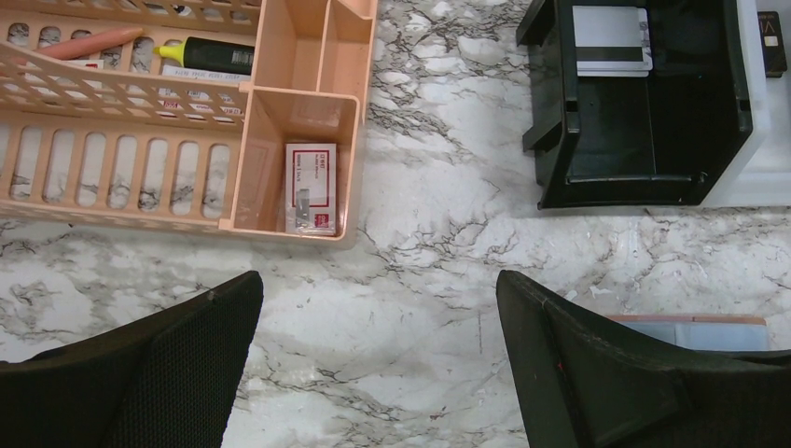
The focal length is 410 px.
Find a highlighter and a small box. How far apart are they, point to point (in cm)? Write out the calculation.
Highlighter: pixel (205, 53), depth ≈ 30.1 cm
Small box: pixel (312, 187), depth ≈ 29.7 cm
Gap across the image ≈ 12.9 cm
Depth gap = 30.1 − 29.7 = 0.4 cm
Total distance = √(gap across the image² + depth gap²) = √(12.9² + 0.4²) = 12.9 cm
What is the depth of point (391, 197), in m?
0.32
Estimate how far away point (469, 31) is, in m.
0.33
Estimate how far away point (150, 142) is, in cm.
31.0
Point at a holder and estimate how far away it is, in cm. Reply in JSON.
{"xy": [696, 327], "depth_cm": 30.8}
